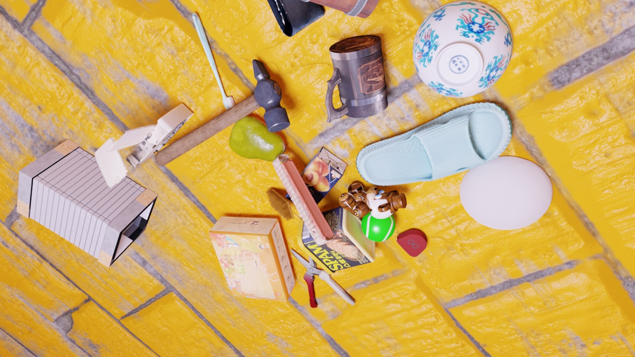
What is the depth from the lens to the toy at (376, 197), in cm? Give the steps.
Edge pixels: (342, 193), (405, 207)
True size across the view: about 11.8 cm
Apparent size = sqrt((405 - 342)^2 + (207 - 193)^2) = 65 px
Focal length: about 460 px
Depth = focal length * true size / apparent size = 460 * 11.8 / 65 = 83.5 cm
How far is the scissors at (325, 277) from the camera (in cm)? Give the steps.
Edge pixels: (291, 249), (354, 304)
True size across the view: about 19.5 cm
Apparent size = sqrt((354 - 291)^2 + (304 - 249)^2) = 84 px
Depth = focal length * true size / apparent size = 460 * 19.5 / 84 = 106.8 cm
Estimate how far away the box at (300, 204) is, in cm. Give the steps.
Edge pixels: (278, 156), (326, 242)
True size across the view: about 18.1 cm
Apparent size = sqrt((326 - 278)^2 + (242 - 156)^2) = 98 px
Depth = focal length * true size / apparent size = 460 * 18.1 / 98 = 85.0 cm
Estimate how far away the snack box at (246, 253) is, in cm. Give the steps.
Edge pixels: (221, 216), (286, 300)
True size across the view: about 24.0 cm
Apparent size = sqrt((286 - 221)^2 + (300 - 216)^2) = 106 px
Depth = focal length * true size / apparent size = 460 * 24.0 / 106 = 104.2 cm
